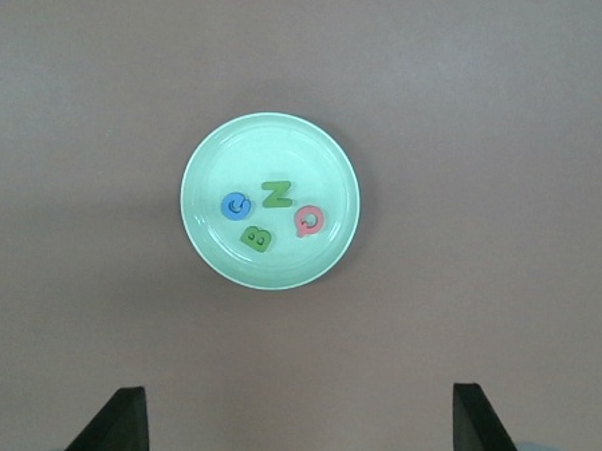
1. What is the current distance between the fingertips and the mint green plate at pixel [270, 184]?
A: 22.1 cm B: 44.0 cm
B
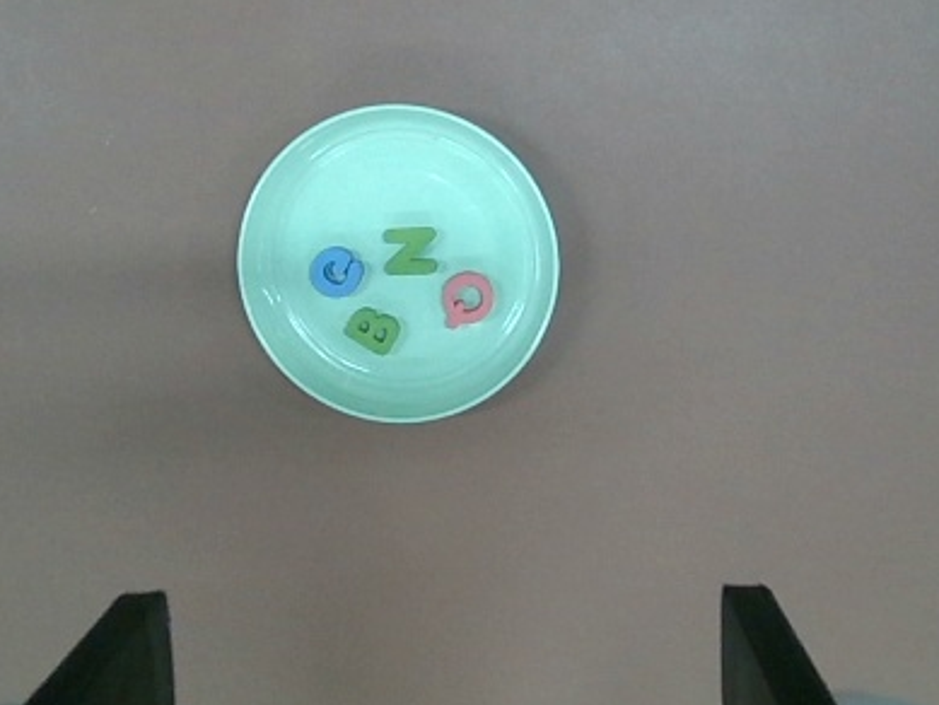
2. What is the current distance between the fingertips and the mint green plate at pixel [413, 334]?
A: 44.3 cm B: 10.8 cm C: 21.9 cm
A
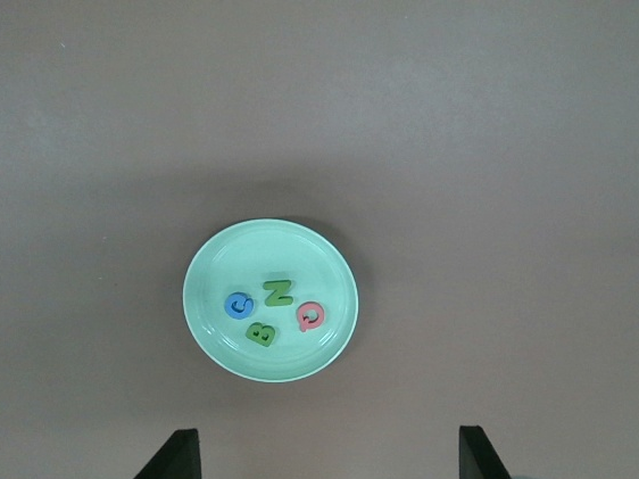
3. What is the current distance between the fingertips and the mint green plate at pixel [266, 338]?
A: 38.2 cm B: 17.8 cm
A
